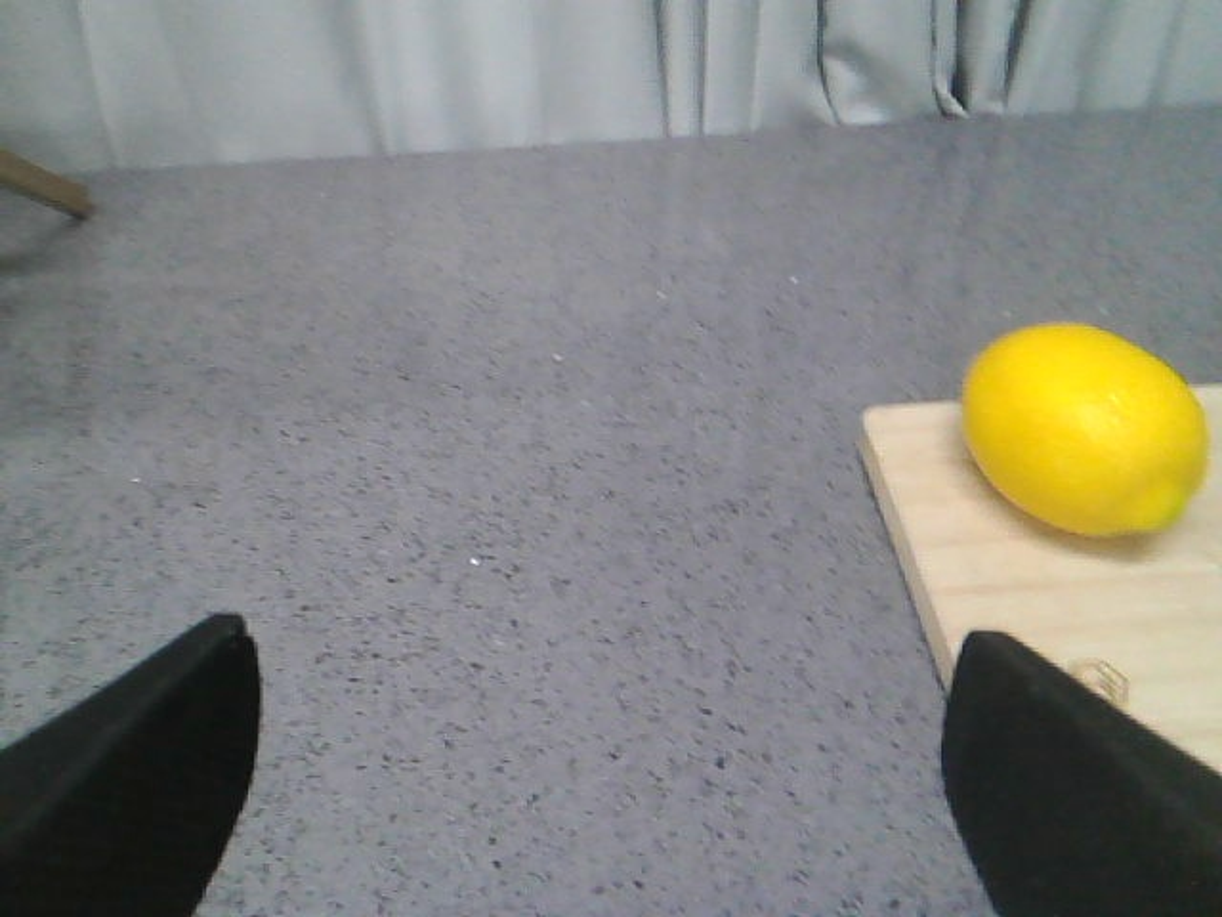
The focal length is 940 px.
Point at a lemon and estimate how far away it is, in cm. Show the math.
Location: (1083, 428)
Opposite edges: (1039, 518), (1128, 340)
Size in pixels = sqrt((1128 - 1039)^2 + (518 - 340)^2) = 199 px
True size: about 6.5 cm
Depth = focal length * true size / size in pixels = 940 * 6.5 / 199 = 30.7 cm
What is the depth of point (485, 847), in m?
0.277
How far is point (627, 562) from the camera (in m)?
0.358
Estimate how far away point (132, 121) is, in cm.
62.6
